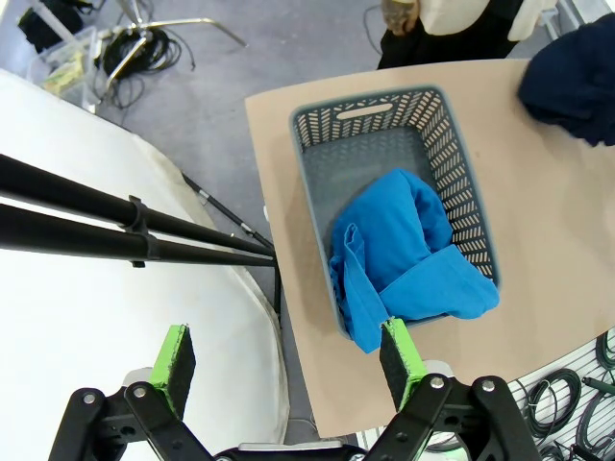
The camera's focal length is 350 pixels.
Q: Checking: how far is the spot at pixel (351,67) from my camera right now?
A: 151.3 cm.
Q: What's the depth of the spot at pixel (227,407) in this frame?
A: 77.8 cm.
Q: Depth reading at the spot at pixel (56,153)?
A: 74.9 cm.
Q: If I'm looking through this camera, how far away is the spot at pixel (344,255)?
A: 46.1 cm.
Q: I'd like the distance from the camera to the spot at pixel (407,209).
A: 43.4 cm.
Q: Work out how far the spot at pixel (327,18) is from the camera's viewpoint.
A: 154.2 cm.
